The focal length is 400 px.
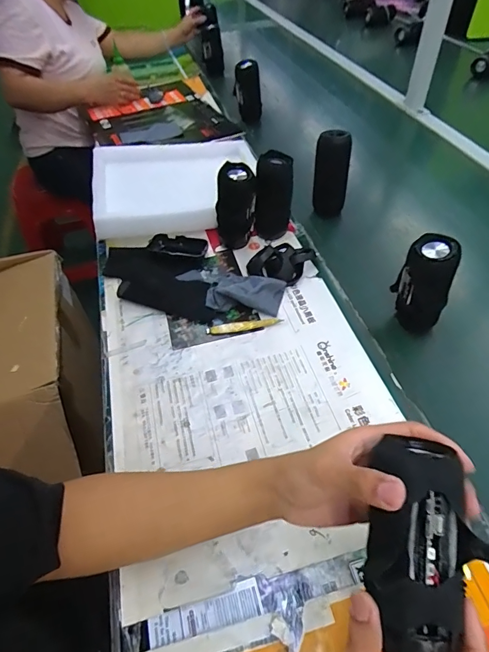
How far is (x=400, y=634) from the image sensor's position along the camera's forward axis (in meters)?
0.27

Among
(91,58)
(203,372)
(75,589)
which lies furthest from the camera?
(91,58)

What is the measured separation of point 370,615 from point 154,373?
0.39m

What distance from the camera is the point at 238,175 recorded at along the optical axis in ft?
2.17

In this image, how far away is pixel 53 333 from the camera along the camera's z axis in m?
0.70

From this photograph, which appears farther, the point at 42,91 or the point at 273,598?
the point at 42,91

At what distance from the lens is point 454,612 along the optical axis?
0.28 meters

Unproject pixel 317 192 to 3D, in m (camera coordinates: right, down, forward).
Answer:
(0.150, -0.273, 0.814)

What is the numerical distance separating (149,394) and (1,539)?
26.7 centimetres

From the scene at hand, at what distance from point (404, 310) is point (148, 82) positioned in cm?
143.3

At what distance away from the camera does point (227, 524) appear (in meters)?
0.37

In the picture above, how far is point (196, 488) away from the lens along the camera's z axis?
0.38m

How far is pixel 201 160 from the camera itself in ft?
3.13

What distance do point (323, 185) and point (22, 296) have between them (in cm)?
64.2

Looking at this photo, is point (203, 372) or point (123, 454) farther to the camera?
point (203, 372)

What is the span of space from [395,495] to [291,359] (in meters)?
0.33

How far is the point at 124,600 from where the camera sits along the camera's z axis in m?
0.40

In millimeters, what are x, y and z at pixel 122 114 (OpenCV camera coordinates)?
(-380, -660, 1237)

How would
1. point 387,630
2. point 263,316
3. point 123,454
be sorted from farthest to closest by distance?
point 263,316
point 123,454
point 387,630

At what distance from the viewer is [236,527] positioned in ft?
1.24

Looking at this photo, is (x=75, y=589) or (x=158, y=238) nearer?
(x=75, y=589)

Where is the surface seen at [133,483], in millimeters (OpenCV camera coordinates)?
(-112, 159, 401)

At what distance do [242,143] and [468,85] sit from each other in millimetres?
1024
